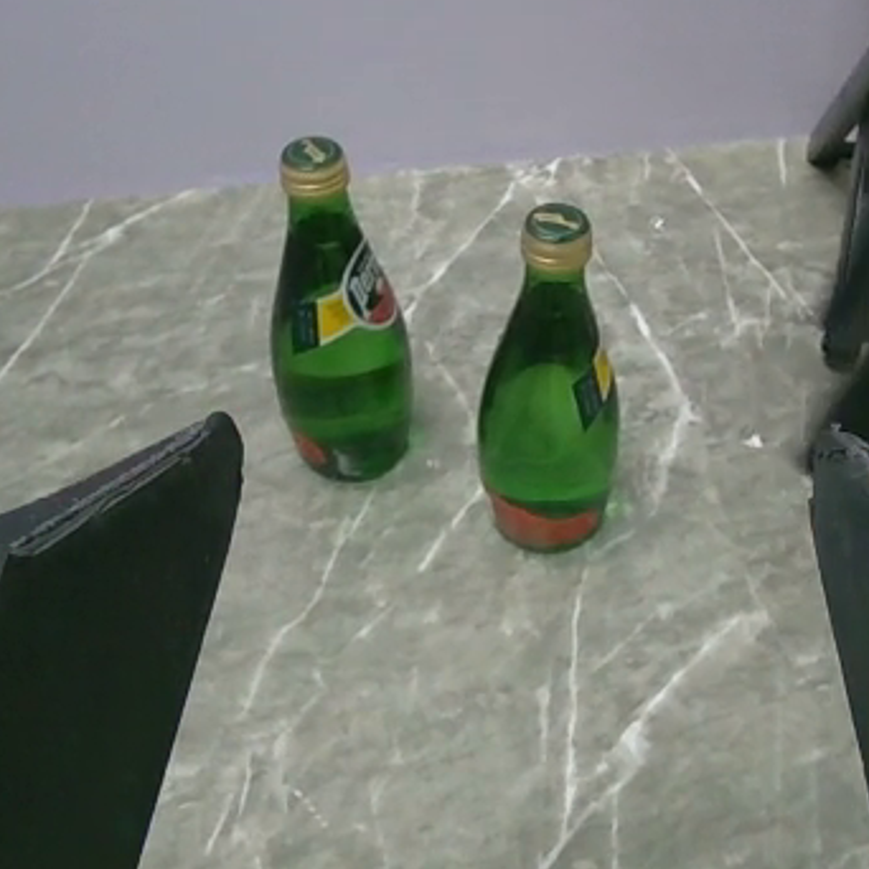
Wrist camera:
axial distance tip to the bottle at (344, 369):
20.0cm
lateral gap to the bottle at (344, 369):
left by 9.9cm
